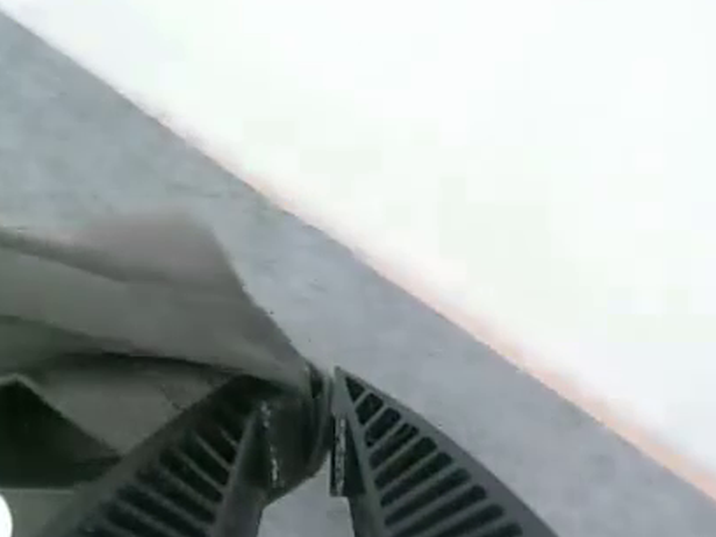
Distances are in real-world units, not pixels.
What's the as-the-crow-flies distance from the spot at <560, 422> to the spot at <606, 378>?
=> approx. 0.051 metres
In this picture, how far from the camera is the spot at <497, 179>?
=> approx. 0.443 metres
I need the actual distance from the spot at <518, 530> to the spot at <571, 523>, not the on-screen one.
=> approx. 0.405 metres
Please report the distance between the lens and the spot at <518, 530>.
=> approx. 0.095 metres
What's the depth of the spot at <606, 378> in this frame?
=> approx. 0.524 metres
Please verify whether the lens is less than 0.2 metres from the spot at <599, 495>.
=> no
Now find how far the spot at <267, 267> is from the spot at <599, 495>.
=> approx. 0.247 metres
